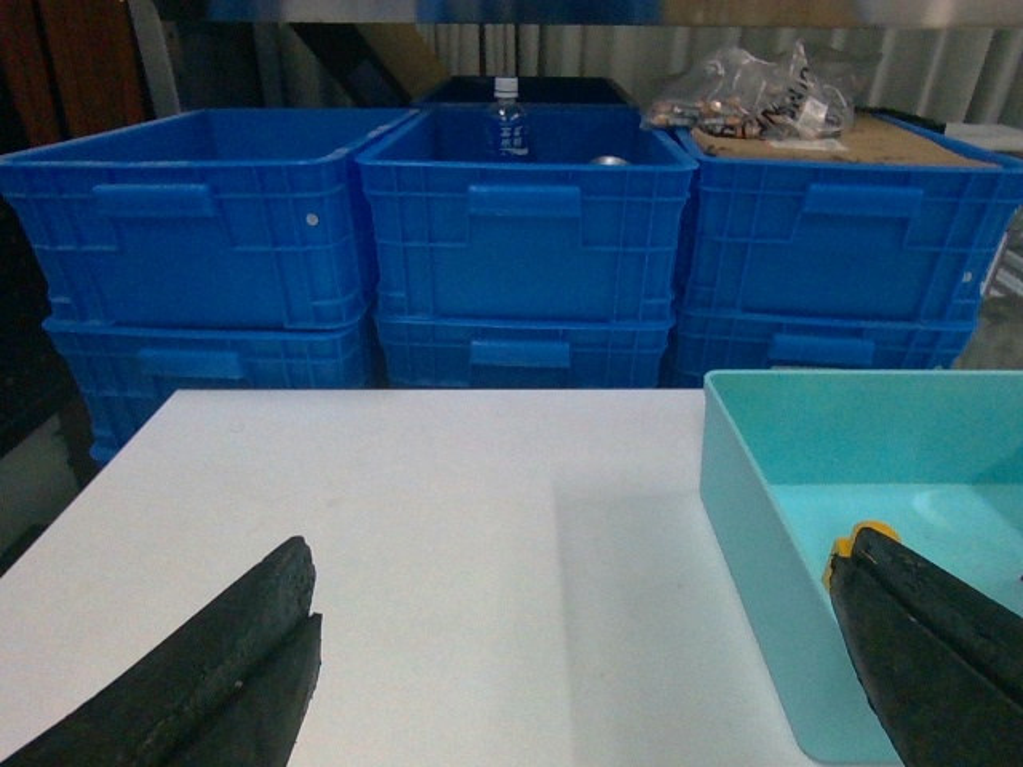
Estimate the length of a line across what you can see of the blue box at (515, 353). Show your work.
Physical size ≈ 29.0 cm
Opposite edges: (385, 350), (661, 358)
Size in pixels = √((661 − 385)² + (358 − 350)²) = 276 px
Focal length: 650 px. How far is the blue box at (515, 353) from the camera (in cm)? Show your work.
Distance from the camera = focal length × physical size ÷ size in pixels = 650 × 29.0 ÷ 276 = 68.3 cm
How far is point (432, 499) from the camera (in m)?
0.496
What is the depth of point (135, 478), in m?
0.516
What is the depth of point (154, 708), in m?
0.066
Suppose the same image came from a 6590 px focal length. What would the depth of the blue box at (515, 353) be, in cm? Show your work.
Distance from the camera = focal length × physical size ÷ size in pixels = 6590 × 29.0 ÷ 276 = 692.4 cm
